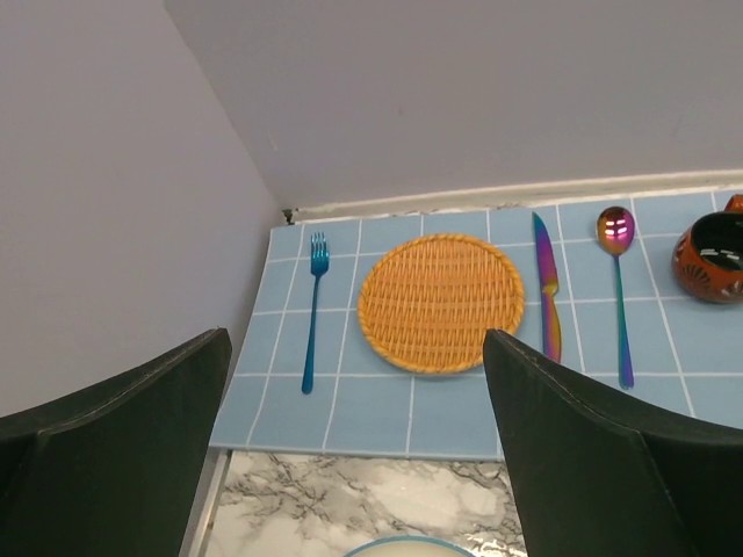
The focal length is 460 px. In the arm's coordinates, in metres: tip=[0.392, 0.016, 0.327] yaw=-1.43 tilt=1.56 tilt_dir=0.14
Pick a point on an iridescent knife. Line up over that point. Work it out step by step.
Iridescent knife: at (546, 258)
Where the gripper would land: (445, 529)
Error right in the image ≈ 0.142 m
Error up in the image ≈ 0.266 m
Image right, in the arm's axes = (cos(yaw), sin(yaw)) = (cos(-1.43), sin(-1.43)) = (0.140, -0.990)
Image up, in the arm's axes = (-sin(yaw), cos(yaw)) = (0.990, 0.140)
Move = error right × image right + error up × image up = 0.142 × (0.140, -0.990) + 0.266 × (0.990, 0.140) = (0.283, -0.103) m
Target = tip + move = (0.392, 0.016) + (0.283, -0.103) = (0.675, -0.087) m
Distance to move = √(0.283² + (-0.103)²) = 0.301 m
Lined up before moving (within 0.02 m)? 0.301 ≥ 0.02, so no
